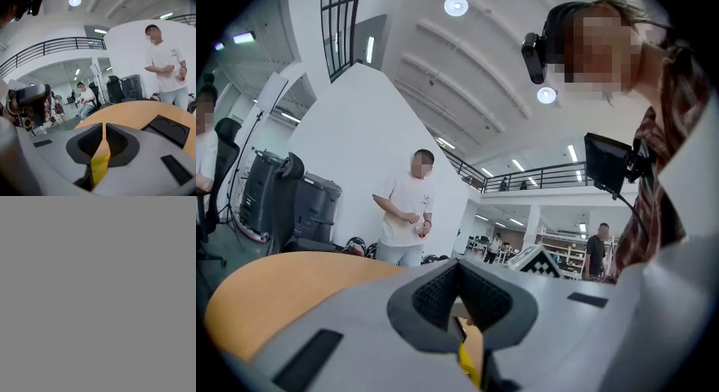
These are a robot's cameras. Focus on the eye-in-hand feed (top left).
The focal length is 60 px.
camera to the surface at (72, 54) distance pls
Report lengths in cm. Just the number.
214.8
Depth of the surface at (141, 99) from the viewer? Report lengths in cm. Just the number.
168.4
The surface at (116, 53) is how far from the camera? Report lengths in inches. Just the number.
93.5
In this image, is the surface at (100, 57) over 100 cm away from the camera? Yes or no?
yes
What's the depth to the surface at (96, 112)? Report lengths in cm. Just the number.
72.2
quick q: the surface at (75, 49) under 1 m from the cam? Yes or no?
no
